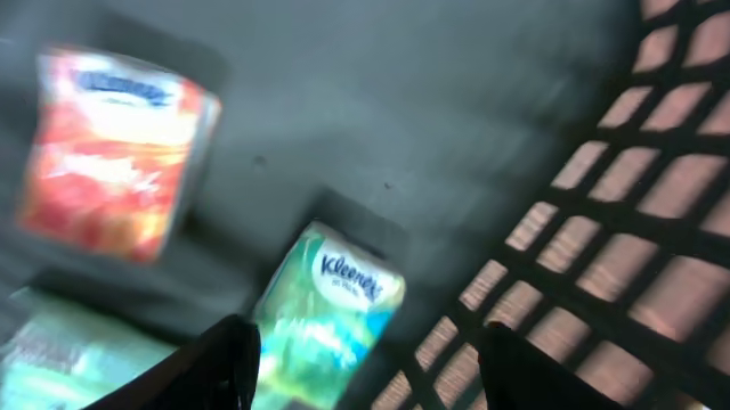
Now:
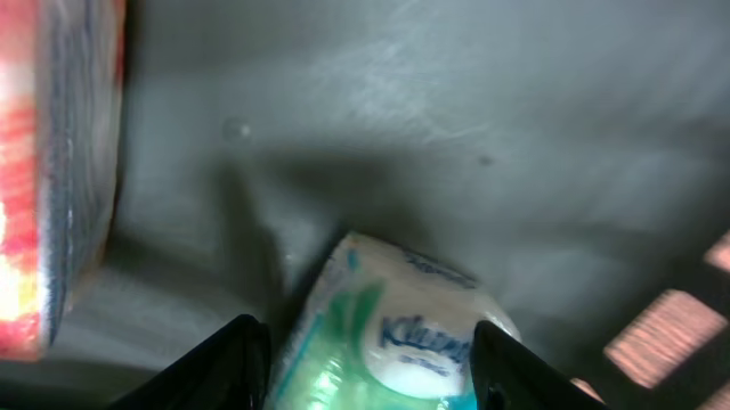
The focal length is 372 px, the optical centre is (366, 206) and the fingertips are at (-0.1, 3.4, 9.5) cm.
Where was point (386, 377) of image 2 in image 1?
[323, 290]
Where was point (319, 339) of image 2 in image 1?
[290, 267]
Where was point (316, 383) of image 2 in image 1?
[287, 290]
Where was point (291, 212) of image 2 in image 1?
[282, 209]
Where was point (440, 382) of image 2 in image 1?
[354, 298]
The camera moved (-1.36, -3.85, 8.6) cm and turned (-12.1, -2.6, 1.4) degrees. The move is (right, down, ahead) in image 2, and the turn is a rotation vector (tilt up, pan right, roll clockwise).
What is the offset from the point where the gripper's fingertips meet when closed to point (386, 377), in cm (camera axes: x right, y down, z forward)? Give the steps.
Same point in image 1: (323, 290)
Lens distortion: small
With the camera's turn undone = (323, 290) rotated by (12.1, 2.6, -1.4) degrees = (342, 211)
Shift in y = 211 - 377 = -166 px
Pixels from centre = 211 - 206 = 5 px
Depth = (focal length × move down - pixels from centre × move ahead) / shift = (372 × (-3.85) - 5 × 8.6) / (-166) = (-1432.2 - 43) / (-166) = -1475.2 / (-166) = 8.9 cm
Right of the camera = (x - centre x) × depth / focal length = (386 - 366) × 8.9 / 372 = 0.5 cm
Down from the camera = (y - centre y) × depth / focal length = (377 - 206) × 8.9 / 372 = 4.1 cm
Offset = (right, down, depth) - fingertips = (0.5, 4.1, 8.9) - (-0.1, 3.4, 9.5) = (0.6, 0.7, -0.6) cm
Between the fingers? yes
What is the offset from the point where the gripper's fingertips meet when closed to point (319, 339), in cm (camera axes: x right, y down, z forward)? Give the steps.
Same point in image 1: (290, 267)
Lens distortion: small
With the camera's turn undone = (290, 267) rotated by (12.1, 2.6, -1.4) degrees = (309, 189)
Shift in y = 189 - 339 = -150 px
Pixels from centre = 189 - 206 = -17 px
Depth = (focal length × move down - pixels from centre × move ahead) / shift = (372 × (-3.85) - (-17) × 8.6) / (-150) = (-1432.2 - (-146.2)) / (-150) = -1286 / (-150) = 8.6 cm
Right of the camera = (x - centre x) × depth / focal length = (319 - 366) × 8.6 / 372 = -1.1 cm
Down from the camera = (y - centre y) × depth / focal length = (339 - 206) × 8.6 / 372 = 3.1 cm
Offset = (right, down, depth) - fingertips = (-1.1, 3.1, 8.6) - (-0.1, 3.4, 9.5) = (-1.0, -0.3, -0.9) cm
Between the fingers? yes
